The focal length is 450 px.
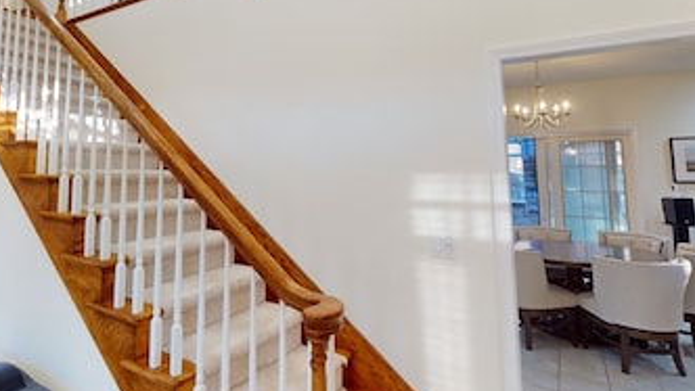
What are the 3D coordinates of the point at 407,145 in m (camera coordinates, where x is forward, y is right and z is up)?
(2.36, 0.27, 0.27)

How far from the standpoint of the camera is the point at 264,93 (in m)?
2.71

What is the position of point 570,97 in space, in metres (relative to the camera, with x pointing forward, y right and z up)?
(6.78, 2.98, 1.45)

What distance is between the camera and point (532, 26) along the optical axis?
2.10 metres

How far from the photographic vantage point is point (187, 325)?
209 cm

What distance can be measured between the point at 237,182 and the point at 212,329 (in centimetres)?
97

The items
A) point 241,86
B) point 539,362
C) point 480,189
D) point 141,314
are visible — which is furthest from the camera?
point 539,362

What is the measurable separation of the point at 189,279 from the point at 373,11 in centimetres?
173

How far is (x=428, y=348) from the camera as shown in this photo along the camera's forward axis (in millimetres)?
2382

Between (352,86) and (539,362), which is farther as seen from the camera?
(539,362)

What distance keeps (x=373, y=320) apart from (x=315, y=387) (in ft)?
3.74

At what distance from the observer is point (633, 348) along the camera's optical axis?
4.40 meters

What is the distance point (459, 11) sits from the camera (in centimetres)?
221

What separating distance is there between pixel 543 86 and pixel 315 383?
20.4ft

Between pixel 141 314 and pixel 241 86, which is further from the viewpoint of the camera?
pixel 241 86

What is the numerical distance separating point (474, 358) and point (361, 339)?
0.55 meters

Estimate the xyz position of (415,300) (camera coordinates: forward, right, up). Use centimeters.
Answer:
(239, 29, -48)

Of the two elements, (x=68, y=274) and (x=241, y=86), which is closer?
(x=68, y=274)

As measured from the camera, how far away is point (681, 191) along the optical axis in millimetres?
6471

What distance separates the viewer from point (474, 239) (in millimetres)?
2224

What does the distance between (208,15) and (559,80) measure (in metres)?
5.13

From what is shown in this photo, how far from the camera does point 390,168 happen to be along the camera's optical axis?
94.5 inches

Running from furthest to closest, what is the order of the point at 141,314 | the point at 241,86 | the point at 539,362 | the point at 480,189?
the point at 539,362
the point at 241,86
the point at 480,189
the point at 141,314
